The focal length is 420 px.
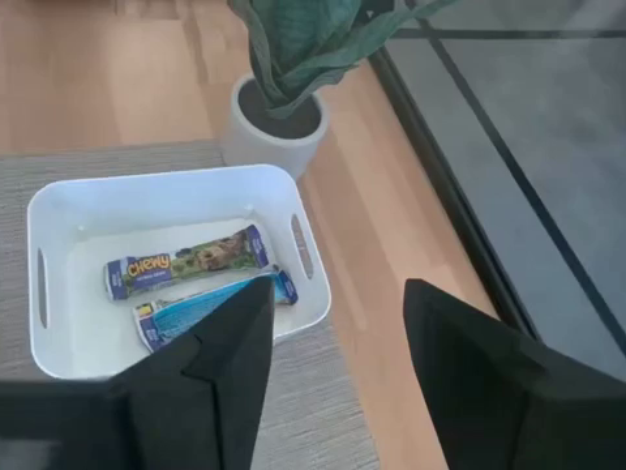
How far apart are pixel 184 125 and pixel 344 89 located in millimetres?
216

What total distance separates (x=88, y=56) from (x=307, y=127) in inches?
10.31

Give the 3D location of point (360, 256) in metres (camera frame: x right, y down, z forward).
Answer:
(0.048, 0.022, 0.435)

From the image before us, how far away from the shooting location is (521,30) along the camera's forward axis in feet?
8.72

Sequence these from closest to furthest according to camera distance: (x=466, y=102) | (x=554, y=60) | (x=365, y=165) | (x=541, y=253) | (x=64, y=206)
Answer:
(x=64, y=206) < (x=365, y=165) < (x=541, y=253) < (x=466, y=102) < (x=554, y=60)

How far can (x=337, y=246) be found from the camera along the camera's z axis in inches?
17.01

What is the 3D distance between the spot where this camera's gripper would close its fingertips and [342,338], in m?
0.29

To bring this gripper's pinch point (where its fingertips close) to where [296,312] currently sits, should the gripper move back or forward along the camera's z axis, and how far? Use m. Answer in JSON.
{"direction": "forward", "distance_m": 0.252}

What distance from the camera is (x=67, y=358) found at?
302mm

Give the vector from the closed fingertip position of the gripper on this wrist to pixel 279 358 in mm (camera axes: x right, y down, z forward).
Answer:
(-35, 88, 252)

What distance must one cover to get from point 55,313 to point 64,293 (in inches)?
0.89

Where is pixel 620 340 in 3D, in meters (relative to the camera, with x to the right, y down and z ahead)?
(1.250, 0.428, 1.747)

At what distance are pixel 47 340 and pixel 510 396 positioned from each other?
0.29 m

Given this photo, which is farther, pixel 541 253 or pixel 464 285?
pixel 541 253

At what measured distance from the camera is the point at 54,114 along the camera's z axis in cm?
40.1

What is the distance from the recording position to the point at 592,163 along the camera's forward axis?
7.213 feet

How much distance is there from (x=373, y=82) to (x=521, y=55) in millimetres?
2406

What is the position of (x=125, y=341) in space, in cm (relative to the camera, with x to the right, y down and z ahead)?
(-14.8, 8.4, 32.5)

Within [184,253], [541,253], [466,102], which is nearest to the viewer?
[184,253]

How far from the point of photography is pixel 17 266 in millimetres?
329

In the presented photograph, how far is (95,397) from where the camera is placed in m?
0.03

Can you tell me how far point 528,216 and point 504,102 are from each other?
691 millimetres

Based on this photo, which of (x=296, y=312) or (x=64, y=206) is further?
(x=296, y=312)

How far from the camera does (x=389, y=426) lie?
1.194ft

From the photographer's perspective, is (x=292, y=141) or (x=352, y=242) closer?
(x=292, y=141)

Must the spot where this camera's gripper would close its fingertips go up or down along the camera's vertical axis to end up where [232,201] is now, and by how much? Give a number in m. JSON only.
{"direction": "up", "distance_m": 0.048}

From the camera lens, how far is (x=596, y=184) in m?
2.13
